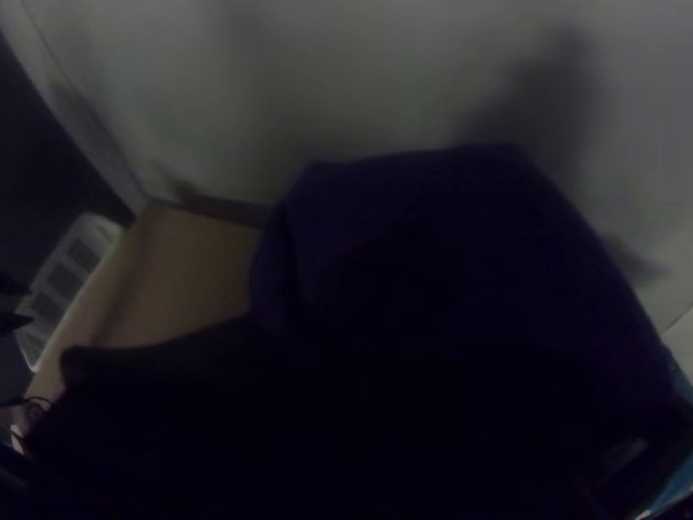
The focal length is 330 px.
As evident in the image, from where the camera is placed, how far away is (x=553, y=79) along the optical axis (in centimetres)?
30.4

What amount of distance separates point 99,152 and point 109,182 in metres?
0.326

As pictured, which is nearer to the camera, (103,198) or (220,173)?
(220,173)

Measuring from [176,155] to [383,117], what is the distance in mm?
668

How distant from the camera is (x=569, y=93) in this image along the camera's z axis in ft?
1.009

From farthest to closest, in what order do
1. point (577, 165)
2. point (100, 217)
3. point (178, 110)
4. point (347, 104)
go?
1. point (100, 217)
2. point (178, 110)
3. point (347, 104)
4. point (577, 165)

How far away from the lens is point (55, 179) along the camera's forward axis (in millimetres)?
1144

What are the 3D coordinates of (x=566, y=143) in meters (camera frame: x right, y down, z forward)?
(0.316, -0.149, 0.369)

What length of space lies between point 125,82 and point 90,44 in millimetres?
177

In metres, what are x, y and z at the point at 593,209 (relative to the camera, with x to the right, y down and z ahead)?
(0.412, -0.067, 0.430)

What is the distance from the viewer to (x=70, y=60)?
633mm

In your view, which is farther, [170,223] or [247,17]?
[170,223]

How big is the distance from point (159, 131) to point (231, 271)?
49.0 centimetres

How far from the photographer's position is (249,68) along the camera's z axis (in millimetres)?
484

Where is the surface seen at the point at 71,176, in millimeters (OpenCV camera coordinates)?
(-1408, -390, 1227)

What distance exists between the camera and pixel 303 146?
0.605m

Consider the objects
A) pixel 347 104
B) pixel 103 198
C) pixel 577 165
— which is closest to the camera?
pixel 577 165

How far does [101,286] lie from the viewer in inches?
28.29

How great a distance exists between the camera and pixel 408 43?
355 millimetres

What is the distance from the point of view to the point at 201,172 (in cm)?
86.0

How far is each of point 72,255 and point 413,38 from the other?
130.6 centimetres

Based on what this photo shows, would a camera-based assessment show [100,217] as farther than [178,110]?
Yes

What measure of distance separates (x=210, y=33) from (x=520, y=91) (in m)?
0.505
